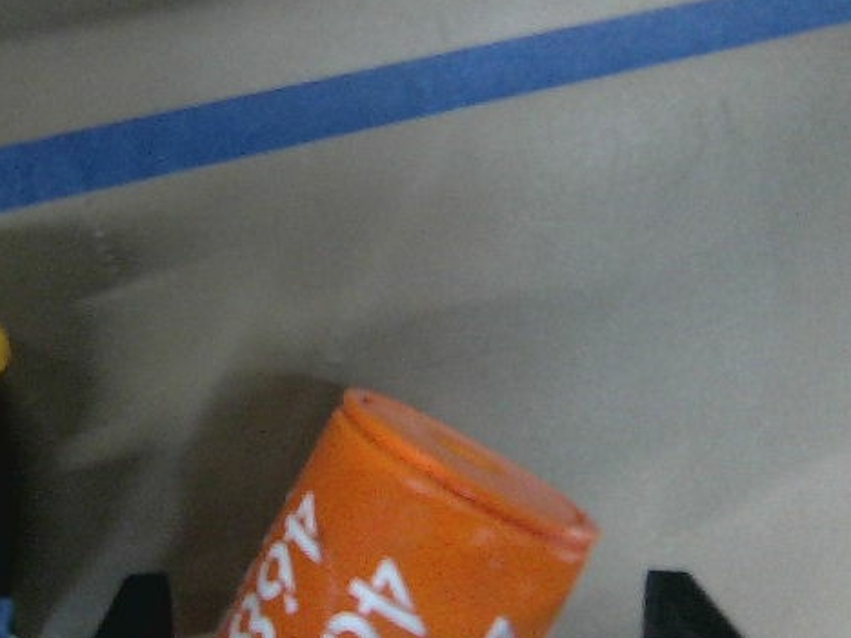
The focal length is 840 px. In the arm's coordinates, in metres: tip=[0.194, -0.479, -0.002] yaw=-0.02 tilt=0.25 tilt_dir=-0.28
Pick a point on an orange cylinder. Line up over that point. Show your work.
Orange cylinder: pixel (413, 571)
Going straight down, the gripper lands at: (413, 590)
Gap right in the picture ≈ -0.013 m
Gap up in the picture ≈ 0.027 m
Picture right, in the arm's axes = (cos(yaw), sin(yaw)) = (cos(-0.02), sin(-0.02)) = (1.000, -0.020)
Picture up, in the arm's axes = (-sin(yaw), cos(yaw)) = (0.020, 1.000)
Move = gap right * picture right + gap up * picture up = -0.013 * (1.000, -0.020) + 0.027 * (0.020, 1.000) = (-0.012, 0.027) m
Goal = tip + move = (0.194, -0.479) + (-0.012, 0.027) = (0.182, -0.452) m
Length of the move = sqrt((-0.012)^2 + 0.027^2) = 0.030 m
Already lined up (within 0.02 m)? 0.030 >= 0.02, so no
